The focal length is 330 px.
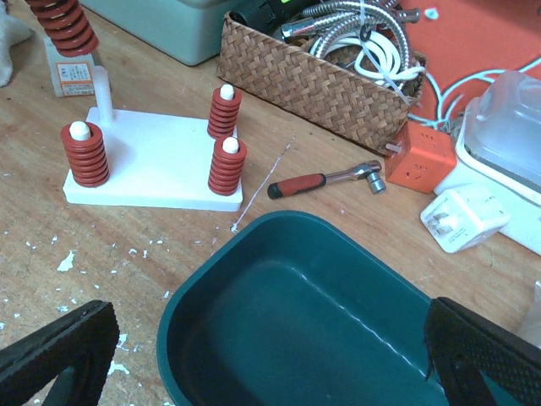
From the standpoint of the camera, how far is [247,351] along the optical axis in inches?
9.78

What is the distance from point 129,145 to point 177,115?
90mm

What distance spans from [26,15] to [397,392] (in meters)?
0.626

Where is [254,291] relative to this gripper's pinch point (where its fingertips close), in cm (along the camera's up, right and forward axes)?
(-4.3, -1.3, 18.3)

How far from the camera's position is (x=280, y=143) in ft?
1.359

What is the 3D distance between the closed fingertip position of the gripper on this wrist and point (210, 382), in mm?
168

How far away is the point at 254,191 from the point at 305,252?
4.03 inches

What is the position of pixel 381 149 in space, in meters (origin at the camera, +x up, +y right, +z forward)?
(0.067, 0.147, 0.422)

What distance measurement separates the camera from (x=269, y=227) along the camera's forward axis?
259 millimetres

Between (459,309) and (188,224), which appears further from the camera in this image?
(188,224)

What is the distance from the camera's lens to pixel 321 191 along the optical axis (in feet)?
1.244

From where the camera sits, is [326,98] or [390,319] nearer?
[390,319]

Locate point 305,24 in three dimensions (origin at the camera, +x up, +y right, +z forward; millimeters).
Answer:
(220, 47, 407)

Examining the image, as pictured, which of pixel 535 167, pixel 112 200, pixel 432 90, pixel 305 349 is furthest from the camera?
pixel 432 90

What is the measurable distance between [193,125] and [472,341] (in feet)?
1.137

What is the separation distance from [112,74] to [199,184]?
22.0 centimetres

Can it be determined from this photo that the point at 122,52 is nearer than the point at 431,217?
No

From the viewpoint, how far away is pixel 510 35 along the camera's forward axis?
0.440 meters

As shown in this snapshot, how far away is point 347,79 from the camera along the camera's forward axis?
38.8 centimetres

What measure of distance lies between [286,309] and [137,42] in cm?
43.2

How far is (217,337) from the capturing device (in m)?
0.249

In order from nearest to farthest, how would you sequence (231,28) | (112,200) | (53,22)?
(53,22), (112,200), (231,28)

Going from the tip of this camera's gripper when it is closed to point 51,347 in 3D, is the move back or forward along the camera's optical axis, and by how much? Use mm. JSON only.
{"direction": "back", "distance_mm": 27}

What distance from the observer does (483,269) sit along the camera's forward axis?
0.366m

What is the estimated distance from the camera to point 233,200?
321mm

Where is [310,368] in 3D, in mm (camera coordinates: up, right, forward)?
(-129, 33, 252)

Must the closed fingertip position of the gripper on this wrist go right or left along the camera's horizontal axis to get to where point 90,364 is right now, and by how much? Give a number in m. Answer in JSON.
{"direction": "left", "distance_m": 0.047}
